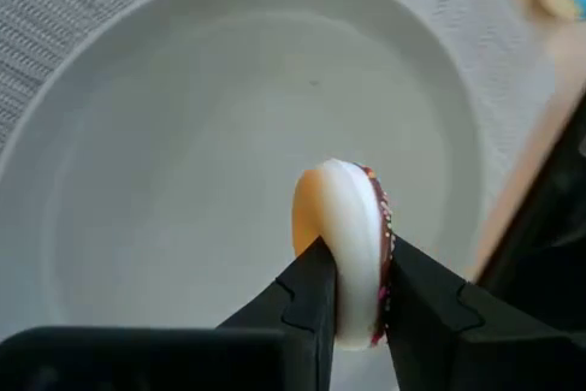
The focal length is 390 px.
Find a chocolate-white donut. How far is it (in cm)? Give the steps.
Pixel: (348, 253)
Opposite edges: (342, 161), (342, 348)
Size in the image = 348 − 161 = 187 px
Physical size ≈ 4.3 cm
Distance from the camera = focal length × physical size ÷ size in the image = 390 × 4.3 ÷ 187 = 9.0 cm
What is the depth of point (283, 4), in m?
0.135
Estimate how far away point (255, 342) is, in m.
0.034
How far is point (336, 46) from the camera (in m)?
0.154
